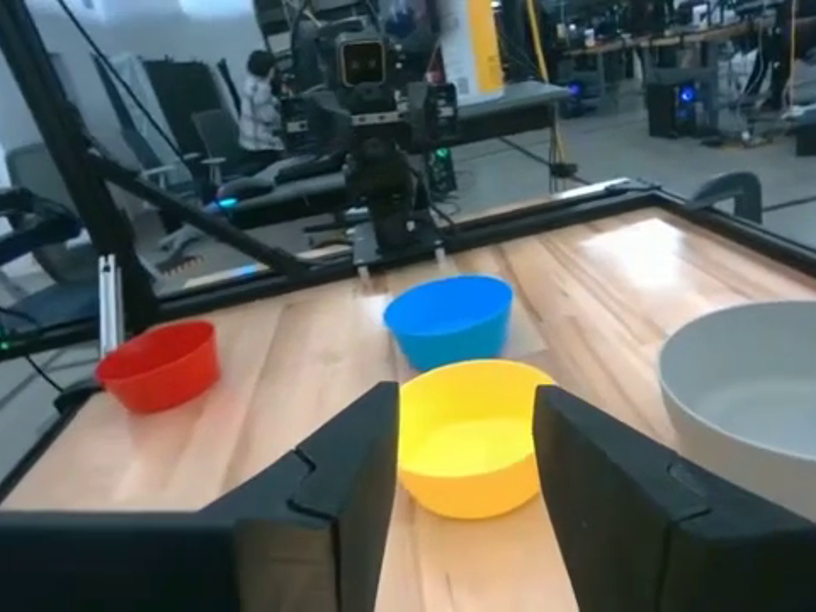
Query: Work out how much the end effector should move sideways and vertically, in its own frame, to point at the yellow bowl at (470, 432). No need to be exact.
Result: Move the gripper 2 centimetres to the right and 16 centimetres down.
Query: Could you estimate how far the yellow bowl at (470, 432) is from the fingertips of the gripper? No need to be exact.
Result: Around 29 centimetres, I'd say.
